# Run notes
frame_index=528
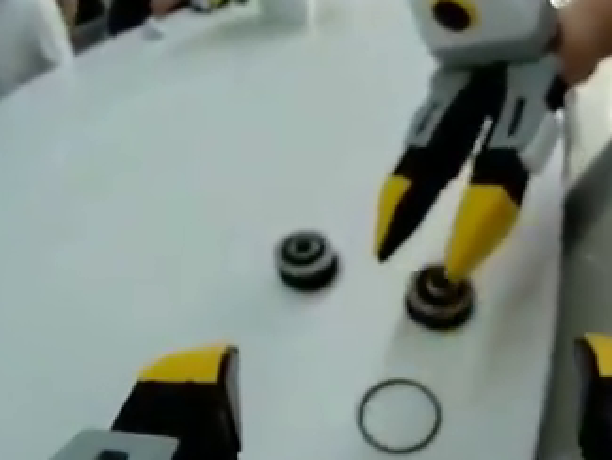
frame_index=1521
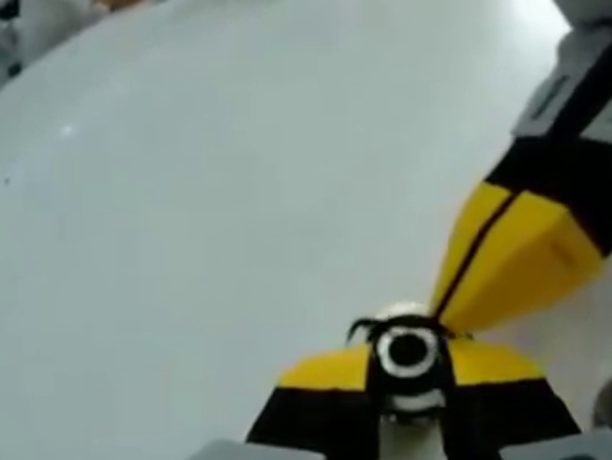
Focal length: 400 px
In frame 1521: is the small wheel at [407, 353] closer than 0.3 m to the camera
yes
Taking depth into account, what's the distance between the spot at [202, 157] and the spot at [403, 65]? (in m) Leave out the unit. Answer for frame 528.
0.339
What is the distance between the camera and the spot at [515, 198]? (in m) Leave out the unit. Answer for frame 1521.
0.104
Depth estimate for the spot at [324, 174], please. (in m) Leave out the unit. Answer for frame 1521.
0.226
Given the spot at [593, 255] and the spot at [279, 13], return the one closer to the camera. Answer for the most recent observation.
spot at [593, 255]
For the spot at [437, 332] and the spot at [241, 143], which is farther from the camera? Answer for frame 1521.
spot at [241, 143]
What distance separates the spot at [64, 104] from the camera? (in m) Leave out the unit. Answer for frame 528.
0.646
